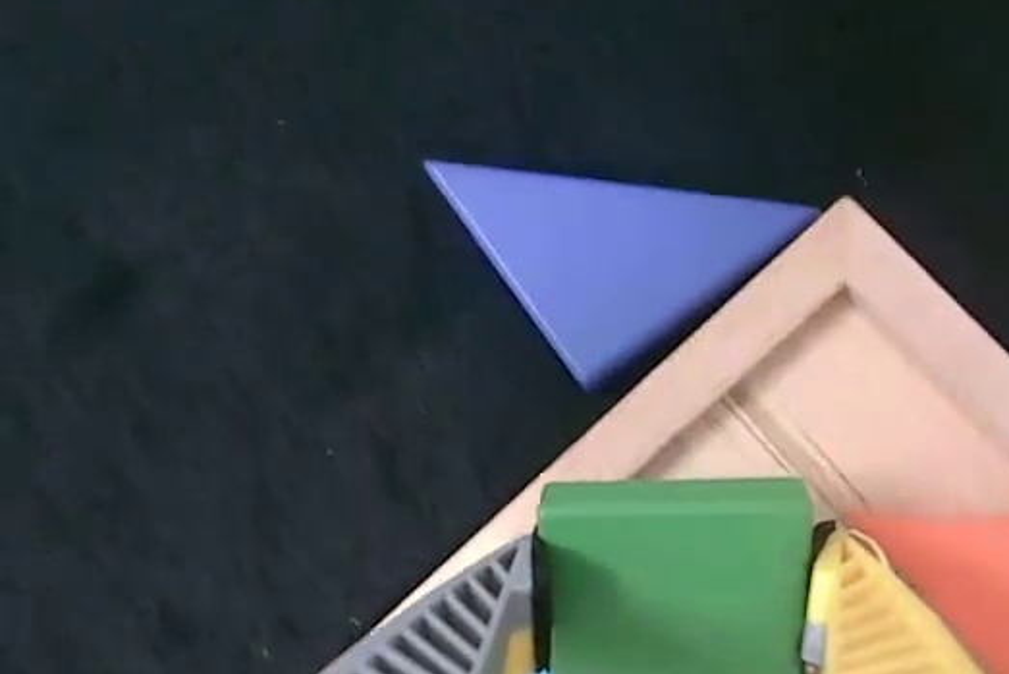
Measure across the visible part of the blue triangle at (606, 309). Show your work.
Actual span ≈ 3.2 cm
Endpoints: (598, 382), (621, 185)
Apparent span = √((621 - 598)² + (382 - 185)²) = 198 px
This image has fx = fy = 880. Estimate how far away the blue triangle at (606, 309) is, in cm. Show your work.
Distance = focal length · actual span / apparent span = 880 · 3.2 / 198 = 14.2 cm
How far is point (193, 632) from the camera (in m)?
0.156
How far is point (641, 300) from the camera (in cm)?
14.0
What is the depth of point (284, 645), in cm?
15.4
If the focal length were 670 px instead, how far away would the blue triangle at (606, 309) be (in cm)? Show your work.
Distance = focal length · actual span / apparent span = 670 · 3.2 / 198 = 10.8 cm
